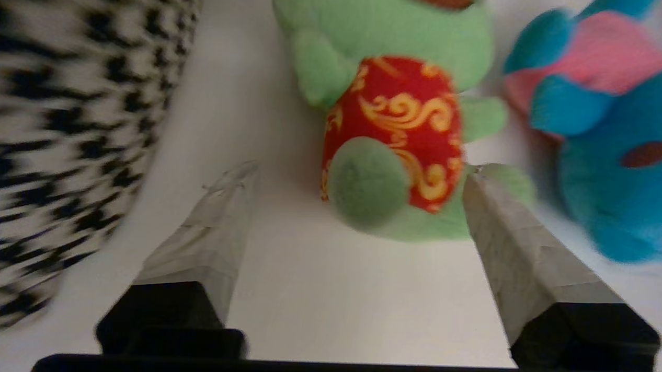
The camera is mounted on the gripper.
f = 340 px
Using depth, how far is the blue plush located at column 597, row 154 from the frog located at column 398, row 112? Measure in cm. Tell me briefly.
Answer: Close to 13.7 cm.
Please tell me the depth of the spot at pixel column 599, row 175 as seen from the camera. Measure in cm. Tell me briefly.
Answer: That's 19.7 cm.
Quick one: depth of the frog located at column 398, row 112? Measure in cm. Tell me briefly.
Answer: 15.4 cm or so.
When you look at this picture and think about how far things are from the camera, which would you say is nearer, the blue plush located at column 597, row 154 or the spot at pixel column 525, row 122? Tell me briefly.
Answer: The blue plush located at column 597, row 154, I think.
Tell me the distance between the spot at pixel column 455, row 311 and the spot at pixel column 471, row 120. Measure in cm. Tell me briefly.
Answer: Straight line: 10.5 cm.
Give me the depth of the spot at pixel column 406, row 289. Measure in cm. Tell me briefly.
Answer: Roughly 18.2 cm.
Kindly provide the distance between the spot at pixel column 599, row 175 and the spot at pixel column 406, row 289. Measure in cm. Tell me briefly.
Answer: It comes to 13.3 cm.
